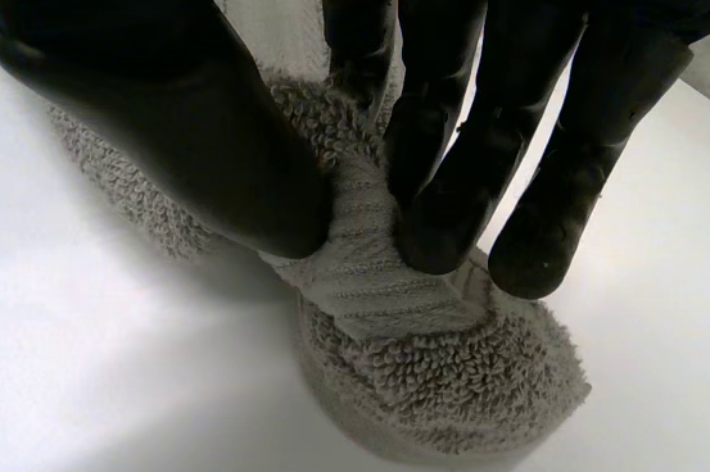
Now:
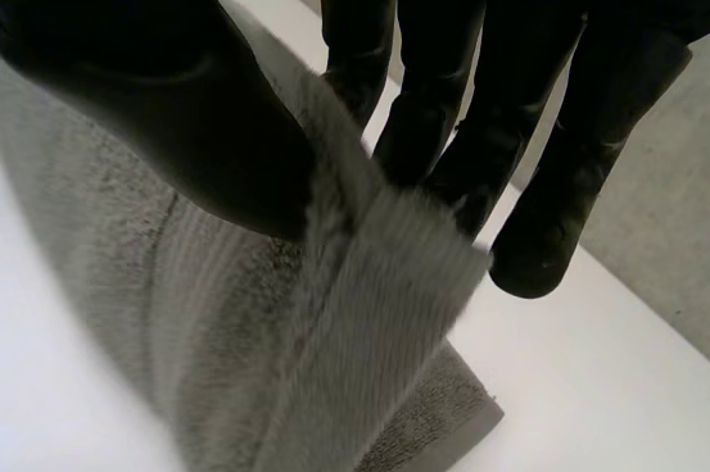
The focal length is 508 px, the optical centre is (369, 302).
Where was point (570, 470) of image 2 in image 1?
out of view
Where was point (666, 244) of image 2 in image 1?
out of view
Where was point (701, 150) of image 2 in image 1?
out of view
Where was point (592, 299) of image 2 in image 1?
out of view
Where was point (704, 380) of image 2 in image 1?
out of view
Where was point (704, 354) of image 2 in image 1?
out of view
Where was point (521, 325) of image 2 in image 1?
out of view
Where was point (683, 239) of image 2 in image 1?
out of view
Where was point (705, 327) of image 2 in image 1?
out of view
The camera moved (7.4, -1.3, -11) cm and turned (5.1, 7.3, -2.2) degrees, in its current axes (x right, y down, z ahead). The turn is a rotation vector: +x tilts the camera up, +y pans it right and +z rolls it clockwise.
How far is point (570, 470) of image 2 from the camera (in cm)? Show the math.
Match in image 1: out of view, so can't triangulate
Estimated depth ≈ 41.8 cm
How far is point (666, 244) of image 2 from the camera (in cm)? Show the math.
Match in image 1: out of view, so can't triangulate
Estimated depth ≈ 61.0 cm
